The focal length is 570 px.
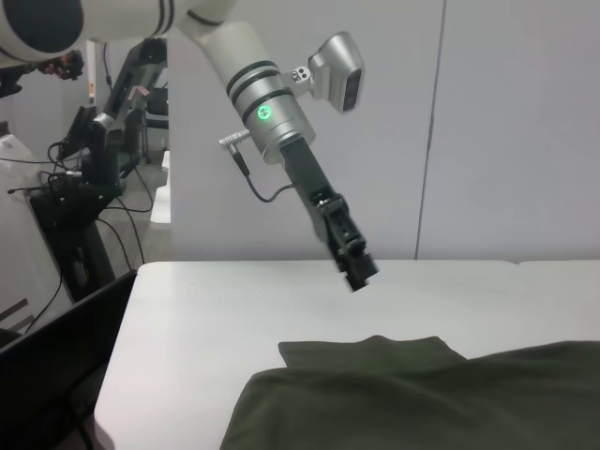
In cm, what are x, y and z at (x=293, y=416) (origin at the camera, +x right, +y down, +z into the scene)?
(-1.0, 16.0, 47.9)

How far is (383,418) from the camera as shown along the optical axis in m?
0.49

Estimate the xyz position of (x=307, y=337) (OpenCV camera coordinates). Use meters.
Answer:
(0.003, 0.124, 0.639)

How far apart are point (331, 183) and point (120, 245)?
3.968 feet

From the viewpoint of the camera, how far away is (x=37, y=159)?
171.0cm

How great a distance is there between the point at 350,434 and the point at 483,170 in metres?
0.57

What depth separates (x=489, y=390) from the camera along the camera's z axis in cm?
54.1

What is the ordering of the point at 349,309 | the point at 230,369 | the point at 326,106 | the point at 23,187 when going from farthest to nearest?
1. the point at 23,187
2. the point at 326,106
3. the point at 349,309
4. the point at 230,369

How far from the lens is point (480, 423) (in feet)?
1.61

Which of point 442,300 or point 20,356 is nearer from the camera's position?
point 20,356

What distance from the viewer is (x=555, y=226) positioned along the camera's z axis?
96.0 cm

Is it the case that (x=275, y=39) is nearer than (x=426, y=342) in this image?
No

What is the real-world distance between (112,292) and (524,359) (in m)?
0.51

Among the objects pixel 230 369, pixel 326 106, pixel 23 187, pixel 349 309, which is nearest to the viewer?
pixel 230 369

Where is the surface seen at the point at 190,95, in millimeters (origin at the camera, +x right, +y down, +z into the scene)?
(-167, -191, 829)

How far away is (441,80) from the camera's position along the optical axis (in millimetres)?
862

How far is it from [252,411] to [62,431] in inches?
14.52

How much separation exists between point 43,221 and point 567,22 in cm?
142.5

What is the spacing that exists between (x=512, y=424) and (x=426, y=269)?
1.324 feet

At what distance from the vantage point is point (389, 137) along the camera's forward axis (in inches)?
34.64

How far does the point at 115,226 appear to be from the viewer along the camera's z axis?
1.88 meters

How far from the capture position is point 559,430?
1.593 ft

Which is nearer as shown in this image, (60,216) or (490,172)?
(490,172)
